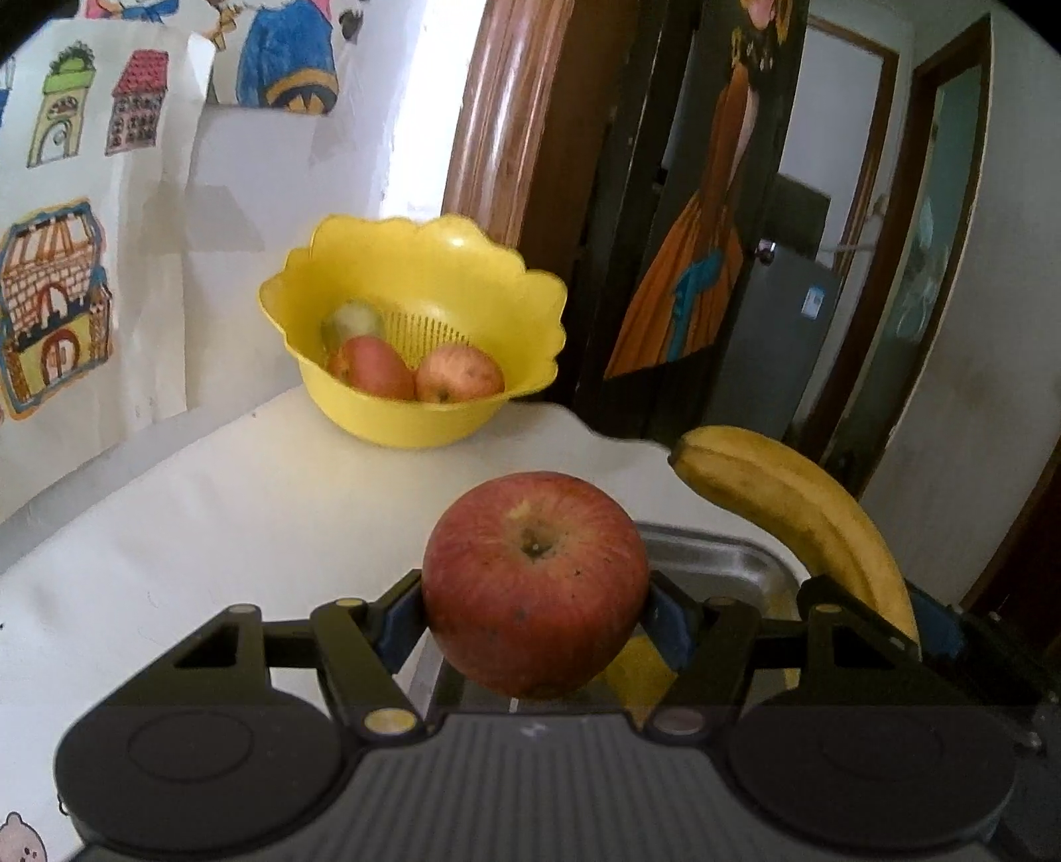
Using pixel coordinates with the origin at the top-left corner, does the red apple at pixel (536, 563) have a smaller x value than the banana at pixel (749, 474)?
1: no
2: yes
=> 2
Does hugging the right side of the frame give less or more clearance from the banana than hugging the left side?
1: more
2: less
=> 2
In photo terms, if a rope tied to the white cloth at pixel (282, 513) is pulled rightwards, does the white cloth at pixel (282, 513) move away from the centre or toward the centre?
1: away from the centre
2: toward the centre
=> 2
